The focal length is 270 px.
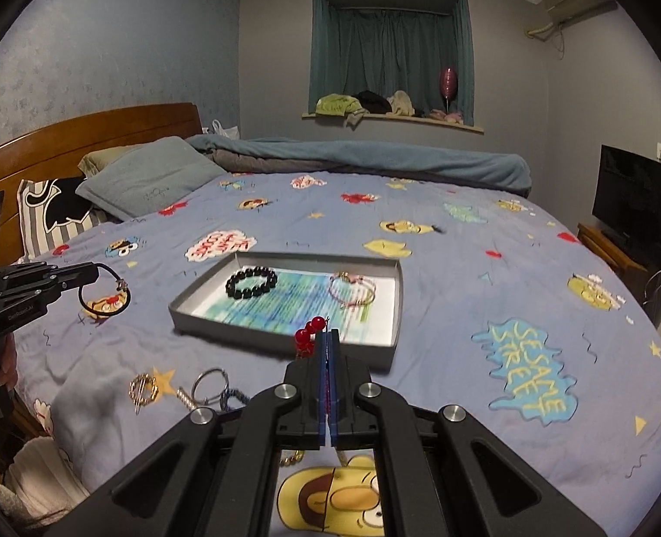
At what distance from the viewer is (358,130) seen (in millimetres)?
2144

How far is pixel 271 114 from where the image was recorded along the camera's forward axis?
219.9 cm

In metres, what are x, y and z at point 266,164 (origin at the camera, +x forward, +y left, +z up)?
(1.246, 0.316, 0.523)

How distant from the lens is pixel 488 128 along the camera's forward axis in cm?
180.9

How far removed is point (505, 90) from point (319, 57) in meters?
1.692

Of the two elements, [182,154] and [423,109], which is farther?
[423,109]

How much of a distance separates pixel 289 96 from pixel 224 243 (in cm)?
216.0

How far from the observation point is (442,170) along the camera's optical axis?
1.082 meters

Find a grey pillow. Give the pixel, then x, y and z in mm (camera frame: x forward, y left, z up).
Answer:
(149,181), at (872, 739, 365)

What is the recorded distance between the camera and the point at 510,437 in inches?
6.75

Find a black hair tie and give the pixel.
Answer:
(106, 293)

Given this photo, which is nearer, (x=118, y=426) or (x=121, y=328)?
(x=118, y=426)

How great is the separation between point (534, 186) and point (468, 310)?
2470 millimetres

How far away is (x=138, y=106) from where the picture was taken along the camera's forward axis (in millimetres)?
1071

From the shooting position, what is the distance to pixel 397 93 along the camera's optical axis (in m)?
2.218

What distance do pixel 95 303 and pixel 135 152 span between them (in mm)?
948

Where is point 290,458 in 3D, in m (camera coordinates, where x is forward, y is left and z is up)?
(0.178, 0.032, -0.157)

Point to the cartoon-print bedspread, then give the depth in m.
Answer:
[479, 302], 0.355 m

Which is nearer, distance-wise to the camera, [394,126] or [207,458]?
[207,458]

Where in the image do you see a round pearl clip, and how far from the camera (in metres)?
(144,389), 0.232 metres

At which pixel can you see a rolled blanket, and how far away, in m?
(371,159), 1.178 m

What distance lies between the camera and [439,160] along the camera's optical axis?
109.2 centimetres
